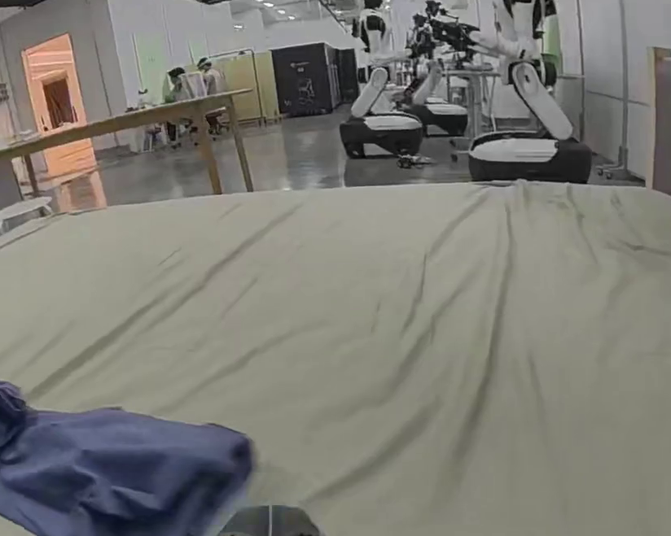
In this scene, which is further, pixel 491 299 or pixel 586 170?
pixel 586 170

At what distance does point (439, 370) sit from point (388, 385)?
57 millimetres

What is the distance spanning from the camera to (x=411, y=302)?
58.8 cm

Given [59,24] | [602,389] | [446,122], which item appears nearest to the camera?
[602,389]

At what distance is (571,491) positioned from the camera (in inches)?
11.72

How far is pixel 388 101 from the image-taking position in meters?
4.178

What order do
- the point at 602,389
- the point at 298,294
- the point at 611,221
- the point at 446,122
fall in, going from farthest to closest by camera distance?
the point at 446,122 → the point at 611,221 → the point at 298,294 → the point at 602,389

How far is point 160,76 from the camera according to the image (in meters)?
7.339

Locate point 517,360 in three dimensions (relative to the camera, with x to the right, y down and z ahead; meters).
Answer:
(0.192, 0.092, 0.456)

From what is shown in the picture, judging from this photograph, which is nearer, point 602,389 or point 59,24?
point 602,389

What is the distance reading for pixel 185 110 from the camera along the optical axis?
1.962m

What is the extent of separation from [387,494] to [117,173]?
6327 millimetres

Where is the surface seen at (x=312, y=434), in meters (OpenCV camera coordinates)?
(-0.018, 0.143, 0.379)

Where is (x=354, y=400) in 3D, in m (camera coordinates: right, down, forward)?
(0.019, 0.123, 0.419)

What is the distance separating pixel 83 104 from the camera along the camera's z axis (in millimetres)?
6597

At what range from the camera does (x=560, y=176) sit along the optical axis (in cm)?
236.5

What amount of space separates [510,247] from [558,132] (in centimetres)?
207.7

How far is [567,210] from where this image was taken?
0.908 metres

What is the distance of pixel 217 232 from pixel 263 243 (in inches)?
6.09

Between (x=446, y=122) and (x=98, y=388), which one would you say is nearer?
(x=98, y=388)

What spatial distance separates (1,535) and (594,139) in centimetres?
424.6

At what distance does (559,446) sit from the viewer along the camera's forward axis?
0.342m

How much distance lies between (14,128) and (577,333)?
8773 millimetres
